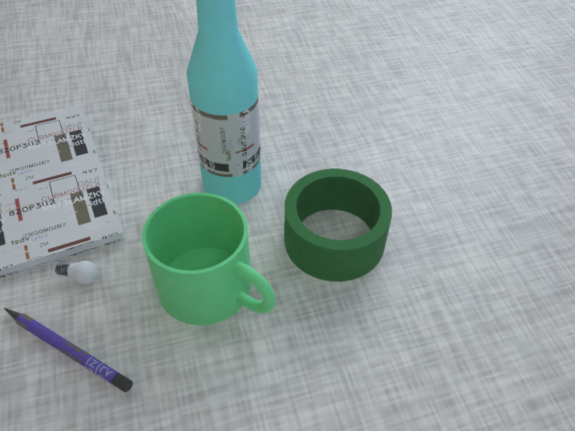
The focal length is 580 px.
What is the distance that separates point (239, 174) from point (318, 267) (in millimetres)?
119

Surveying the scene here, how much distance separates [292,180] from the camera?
0.608 metres

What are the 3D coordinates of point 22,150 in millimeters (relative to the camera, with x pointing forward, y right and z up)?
(616, -274, 68)

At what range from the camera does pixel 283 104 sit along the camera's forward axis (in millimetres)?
688

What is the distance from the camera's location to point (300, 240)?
19.77 inches

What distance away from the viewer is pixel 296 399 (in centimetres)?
45.4

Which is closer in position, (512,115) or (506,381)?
(506,381)

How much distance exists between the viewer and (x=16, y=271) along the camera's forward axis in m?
0.530

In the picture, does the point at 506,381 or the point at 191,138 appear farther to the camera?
the point at 191,138

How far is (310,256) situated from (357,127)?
0.704 feet

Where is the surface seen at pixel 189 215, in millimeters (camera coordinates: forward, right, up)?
(507, -84, 0)

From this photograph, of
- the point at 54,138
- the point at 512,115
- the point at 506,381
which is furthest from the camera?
the point at 512,115

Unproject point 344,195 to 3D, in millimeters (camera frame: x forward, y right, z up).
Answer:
(563, 55, 20)

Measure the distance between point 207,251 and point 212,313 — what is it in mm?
75

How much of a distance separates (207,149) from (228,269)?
0.133 metres

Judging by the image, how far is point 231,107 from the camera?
1.614ft

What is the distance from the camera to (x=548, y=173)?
2.030 ft

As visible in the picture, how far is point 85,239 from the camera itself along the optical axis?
1.774 ft

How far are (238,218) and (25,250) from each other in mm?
201

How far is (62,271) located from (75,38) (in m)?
0.383

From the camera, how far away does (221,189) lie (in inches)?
22.39

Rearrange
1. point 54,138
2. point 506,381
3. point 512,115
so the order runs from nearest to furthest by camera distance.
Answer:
point 506,381
point 54,138
point 512,115
